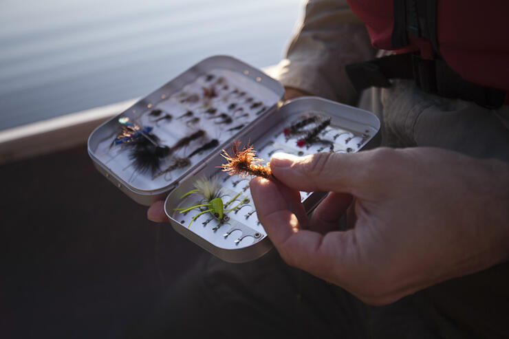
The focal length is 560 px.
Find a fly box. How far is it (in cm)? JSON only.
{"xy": [197, 140], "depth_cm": 41.7}
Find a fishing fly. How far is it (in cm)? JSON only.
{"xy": [210, 201], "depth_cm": 36.5}
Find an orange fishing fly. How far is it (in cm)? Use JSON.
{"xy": [244, 162], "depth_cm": 35.0}
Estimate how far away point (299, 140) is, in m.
0.403
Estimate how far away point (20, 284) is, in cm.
48.7
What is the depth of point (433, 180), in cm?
27.2
